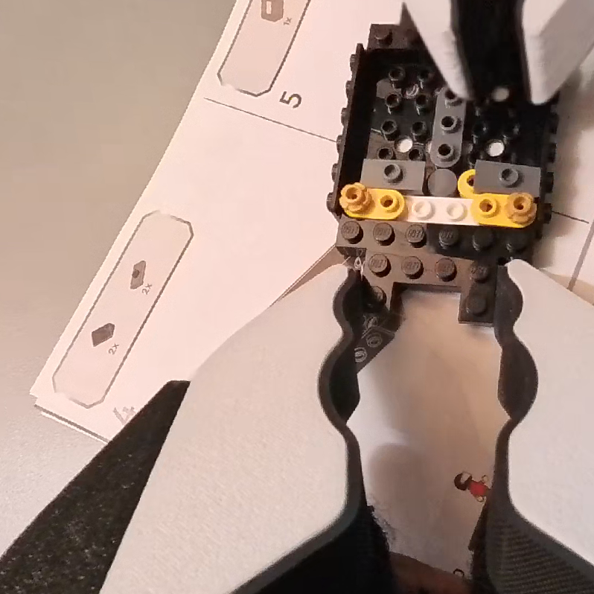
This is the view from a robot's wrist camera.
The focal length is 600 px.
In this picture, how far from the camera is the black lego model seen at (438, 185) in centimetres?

Looks like 14.8cm.

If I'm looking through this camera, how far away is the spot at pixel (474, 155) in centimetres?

Maybe 14.9cm.

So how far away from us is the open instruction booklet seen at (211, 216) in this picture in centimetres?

About 17.7cm from the camera.

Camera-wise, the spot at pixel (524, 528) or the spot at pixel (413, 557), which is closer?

The spot at pixel (524, 528) sits closer.

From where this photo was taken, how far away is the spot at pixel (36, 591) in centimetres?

Roughly 7.2cm from the viewpoint.

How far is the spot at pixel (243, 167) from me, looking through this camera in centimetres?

That's 17.8cm.

